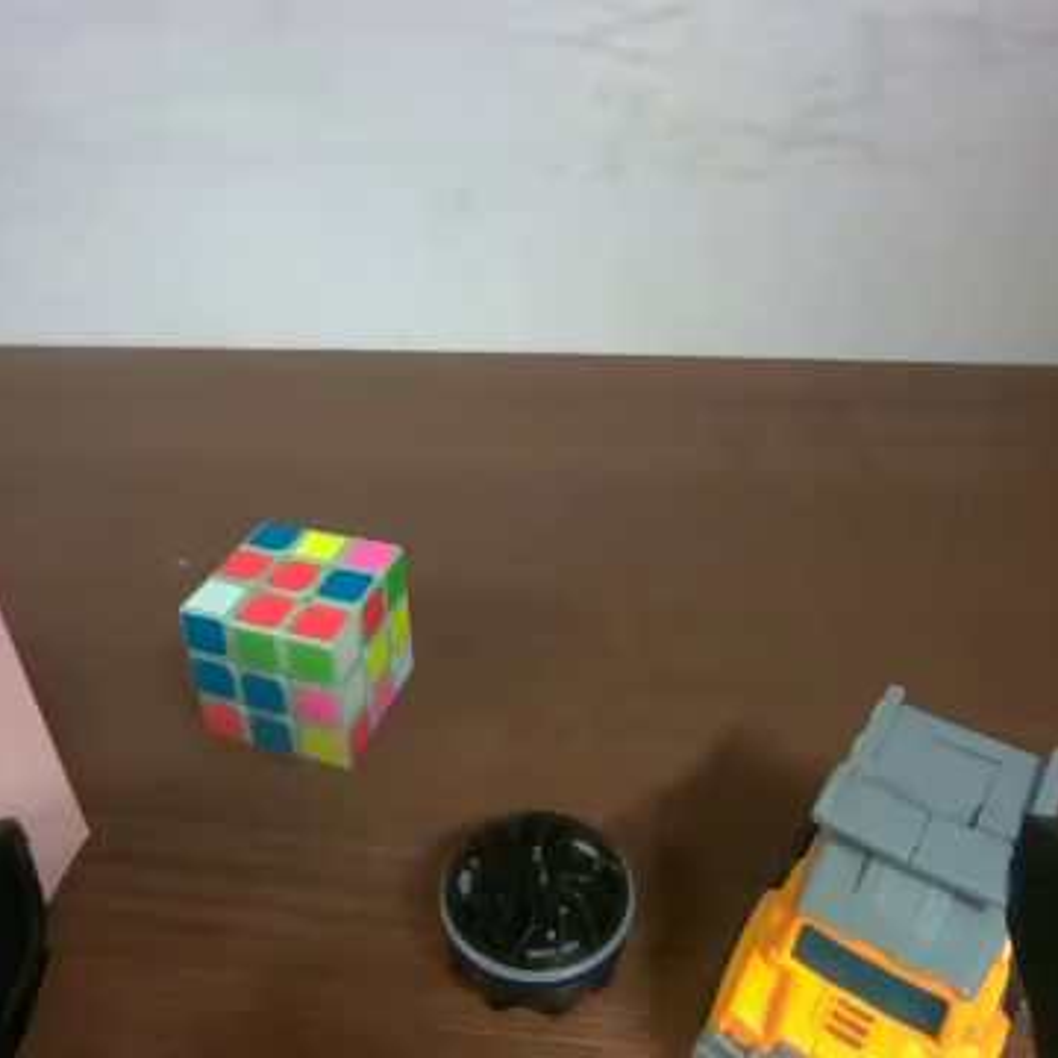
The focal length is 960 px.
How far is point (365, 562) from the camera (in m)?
0.328
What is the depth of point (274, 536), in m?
0.340
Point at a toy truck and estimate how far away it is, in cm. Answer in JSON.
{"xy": [871, 959], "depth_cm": 19.7}
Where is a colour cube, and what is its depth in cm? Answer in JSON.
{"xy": [295, 618], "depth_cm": 30.1}
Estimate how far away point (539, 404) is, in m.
0.557
